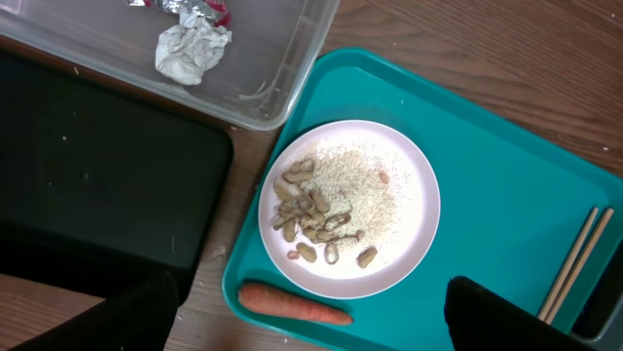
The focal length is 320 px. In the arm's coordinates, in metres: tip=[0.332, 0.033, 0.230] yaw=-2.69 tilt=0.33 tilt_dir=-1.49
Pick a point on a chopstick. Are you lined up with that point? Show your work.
Chopstick: pixel (606, 215)
Going straight down, the gripper lands at: (283, 176)
Offset right in the picture ≈ 0.379 m
Offset up in the picture ≈ -0.052 m
Picture right, in the arm's axes = (cos(yaw), sin(yaw)) = (cos(-2.69), sin(-2.69)) = (-0.900, -0.436)
Picture up, in the arm's axes = (-sin(yaw), cos(yaw)) = (0.436, -0.900)
Move = offset right × picture right + offset up × picture up = 0.379 × (-0.900, -0.436) + (-0.052) × (0.436, -0.900) = (-0.364, -0.118) m
New position = tip + move = (0.332, 0.033) + (-0.364, -0.118) = (-0.032, -0.085) m
Distance to move = √((-0.364)² + (-0.118)²) = 0.383 m
Lined up (within 0.02 m)? 0.383 ≥ 0.02, so no
